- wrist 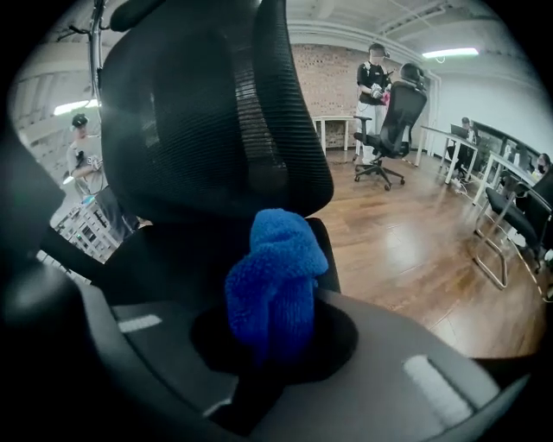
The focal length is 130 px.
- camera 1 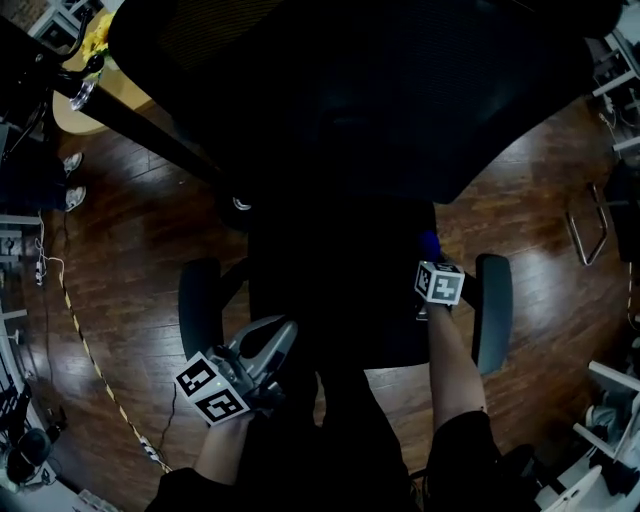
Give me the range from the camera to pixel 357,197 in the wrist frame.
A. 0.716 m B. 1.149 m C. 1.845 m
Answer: B
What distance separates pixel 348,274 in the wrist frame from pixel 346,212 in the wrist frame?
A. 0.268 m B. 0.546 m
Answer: B
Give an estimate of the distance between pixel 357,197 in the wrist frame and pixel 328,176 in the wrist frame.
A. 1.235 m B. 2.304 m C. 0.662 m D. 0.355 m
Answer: A
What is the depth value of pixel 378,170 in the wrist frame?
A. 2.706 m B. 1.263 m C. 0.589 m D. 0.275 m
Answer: B
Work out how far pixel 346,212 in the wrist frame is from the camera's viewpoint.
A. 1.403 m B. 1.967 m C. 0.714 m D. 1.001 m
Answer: D
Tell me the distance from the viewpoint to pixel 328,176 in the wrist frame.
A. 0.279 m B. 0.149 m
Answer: B
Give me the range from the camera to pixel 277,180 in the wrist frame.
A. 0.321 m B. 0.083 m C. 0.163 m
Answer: C
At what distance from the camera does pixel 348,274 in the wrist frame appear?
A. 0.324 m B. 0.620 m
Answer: B
